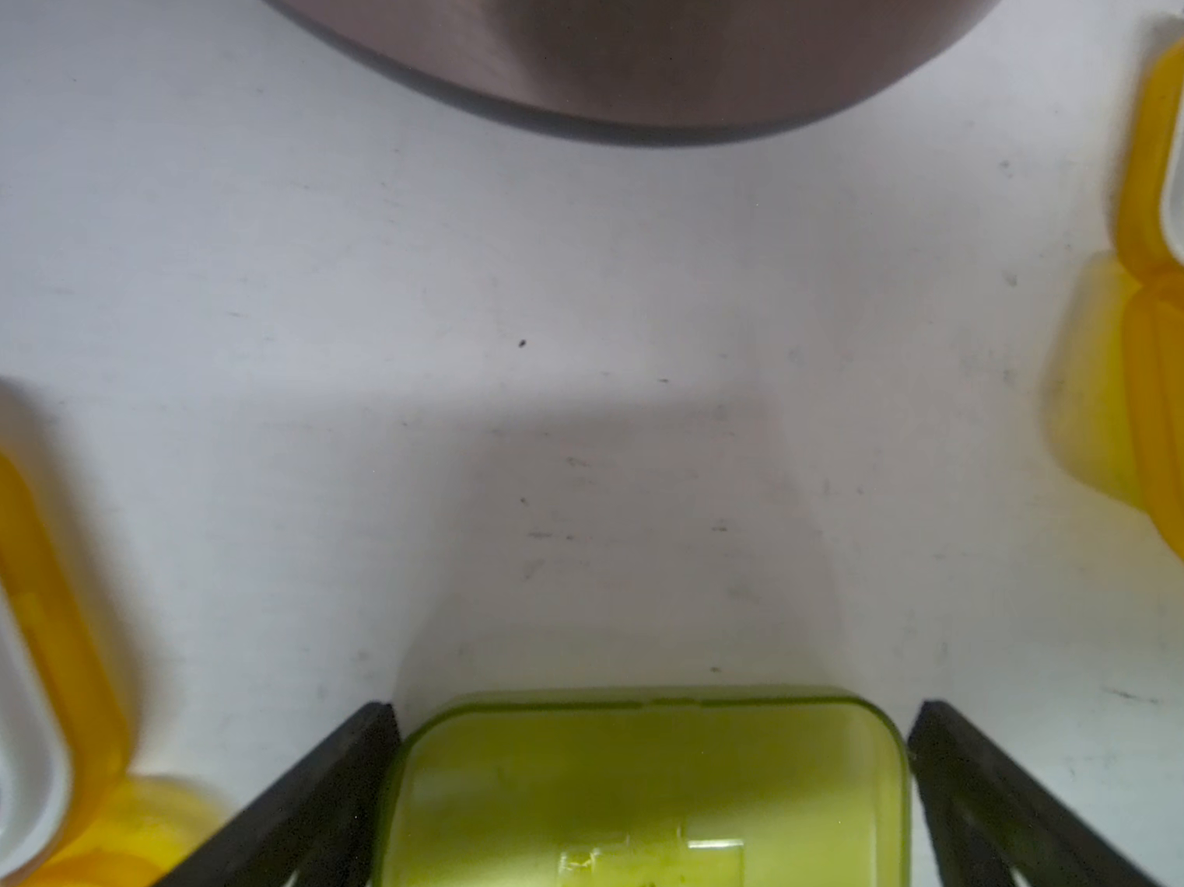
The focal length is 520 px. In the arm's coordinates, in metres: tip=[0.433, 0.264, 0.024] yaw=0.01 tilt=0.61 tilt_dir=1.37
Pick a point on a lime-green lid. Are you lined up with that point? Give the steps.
Lime-green lid: at (641, 797)
Spot straight below the gripper: (652, 712)
Gap right in the picture ≈ -0.002 m
Gap up in the picture ≈ -0.014 m
Picture right, in the arm's axes = (cos(yaw), sin(yaw)) = (cos(0.01), sin(0.01)) = (1.000, 0.010)
Picture up, in the arm's axes = (-sin(yaw), cos(yaw)) = (-0.010, 1.000)
Move = gap right * picture right + gap up * picture up = -0.002 * (1.000, 0.010) + (-0.014) * (-0.010, 1.000) = (-0.002, -0.014) m
Goal = tip + move = (0.433, 0.264) + (-0.002, -0.014) = (0.431, 0.250) m
Distance to move = sqrt((-0.002)^2 + (-0.014)^2) = 0.014 m
Lined up (within 0.02 m)? 0.014 < 0.02, so yes
